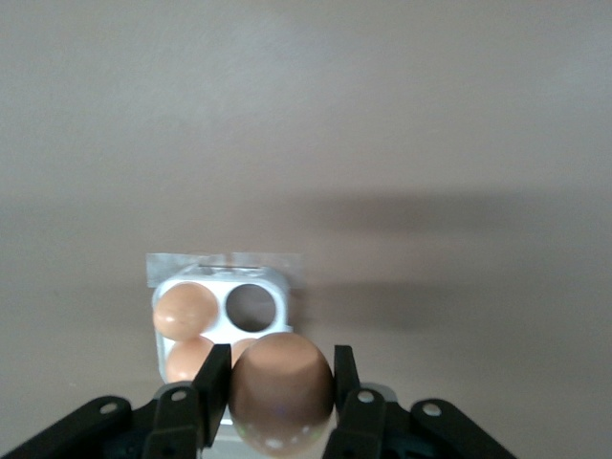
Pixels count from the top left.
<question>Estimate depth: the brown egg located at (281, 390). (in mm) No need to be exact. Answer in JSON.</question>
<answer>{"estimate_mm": 130}</answer>
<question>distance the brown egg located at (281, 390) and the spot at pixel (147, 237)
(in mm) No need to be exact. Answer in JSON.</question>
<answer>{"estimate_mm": 214}</answer>
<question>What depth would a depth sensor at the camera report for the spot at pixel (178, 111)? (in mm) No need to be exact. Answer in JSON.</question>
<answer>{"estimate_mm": 275}</answer>
